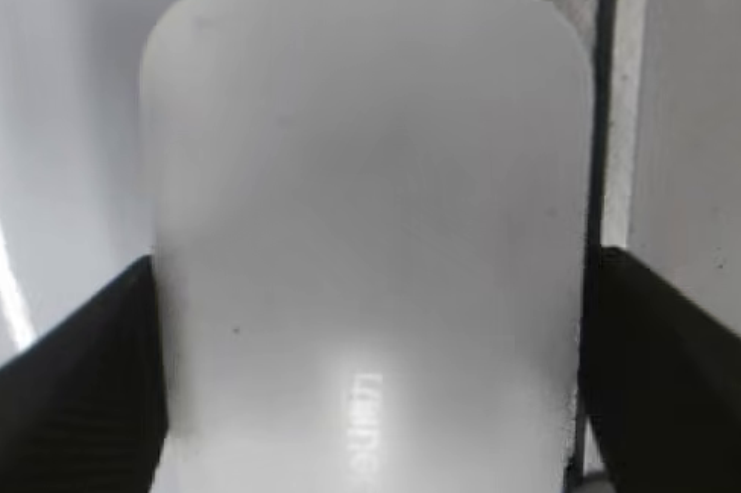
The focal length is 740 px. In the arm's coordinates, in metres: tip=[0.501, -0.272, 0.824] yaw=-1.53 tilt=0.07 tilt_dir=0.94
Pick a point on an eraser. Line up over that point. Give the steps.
Eraser: pixel (368, 187)
Spot straight below the gripper: (378, 300)
Offset right in the picture ~ -0.001 m
Offset up in the picture ~ 0.026 m
Picture right, in the arm's axes = (cos(yaw), sin(yaw)) = (cos(-1.53), sin(-1.53)) = (0.041, -0.999)
Picture up, in the arm's axes = (-sin(yaw), cos(yaw)) = (0.999, 0.041)
Move = offset right * picture right + offset up * picture up = -0.001 * (0.041, -0.999) + 0.026 * (0.999, 0.041) = (0.026, 0.002) m
Goal = tip + move = (0.501, -0.272) + (0.026, 0.002) = (0.527, -0.270) m
Distance to move = sqrt(0.026**2 + 0.002**2) = 0.026 m
Lined up before the move (within 0.02 m)? 0.026 >= 0.02, so no
